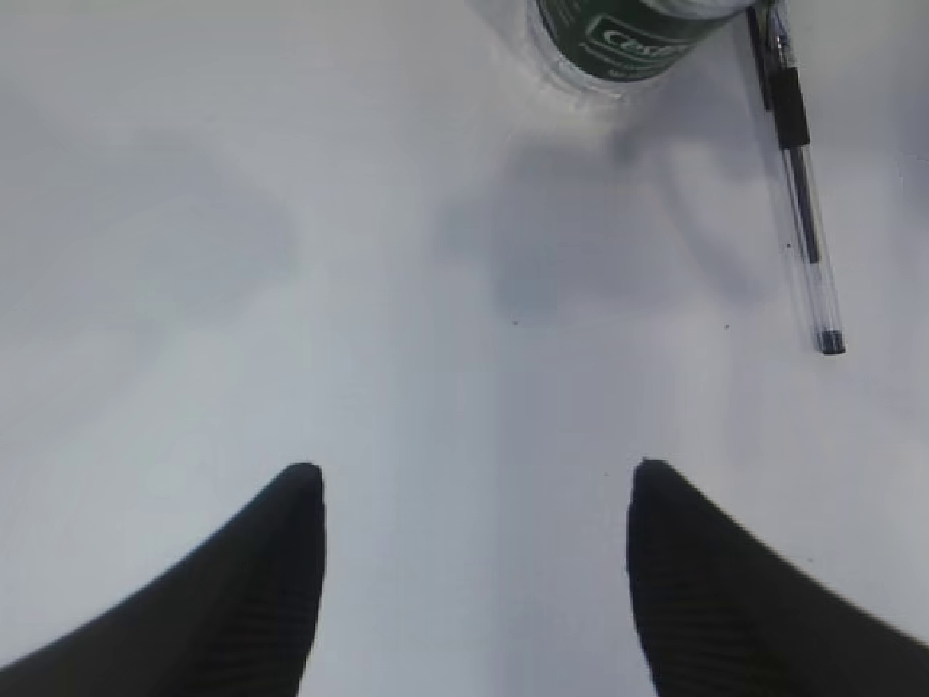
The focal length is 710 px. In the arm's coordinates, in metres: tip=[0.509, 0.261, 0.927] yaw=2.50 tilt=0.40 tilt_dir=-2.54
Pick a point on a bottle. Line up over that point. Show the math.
Bottle: pixel (607, 50)
Going straight down, the gripper lands at: (419, 411)
Gap right in the picture ≈ 0.053 m
Gap up in the picture ≈ 0.117 m
Picture right, in the arm's axes = (cos(yaw), sin(yaw)) = (cos(2.50), sin(2.50)) = (-0.801, 0.598)
Picture up, in the arm's axes = (-sin(yaw), cos(yaw)) = (-0.598, -0.801)
Move = gap right · picture right + gap up · picture up = 0.053 · (-0.801, 0.598) + 0.117 · (-0.598, -0.801) = (-0.112, -0.062) m
Target = tip + move = (0.509, 0.261) + (-0.112, -0.062) = (0.397, 0.199) m
Distance to move = √((-0.112)² + (-0.062)²) = 0.128 m
Lined up to begin with (within 0.02 m)? 0.128 ≥ 0.02, so no
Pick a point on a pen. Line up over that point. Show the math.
Pen: pixel (775, 64)
Going straight down, the gripper lands at: (419, 411)
Gap right in the picture ≈ 0.135 m
Gap up in the picture ≈ 0.133 m
Picture right, in the arm's axes = (cos(yaw), sin(yaw)) = (cos(2.50), sin(2.50)) = (-0.801, 0.598)
Picture up, in the arm's axes = (-sin(yaw), cos(yaw)) = (-0.598, -0.801)
Move = gap right · picture right + gap up · picture up = 0.135 · (-0.801, 0.598) + 0.133 · (-0.598, -0.801) = (-0.188, -0.026) m
Target = tip + move = (0.509, 0.261) + (-0.188, -0.026) = (0.321, 0.235) m
Distance to move = √((-0.188)² + (-0.026)²) = 0.190 m
Lined up to begin with (within 0.02 m)? 0.190 ≥ 0.02, so no
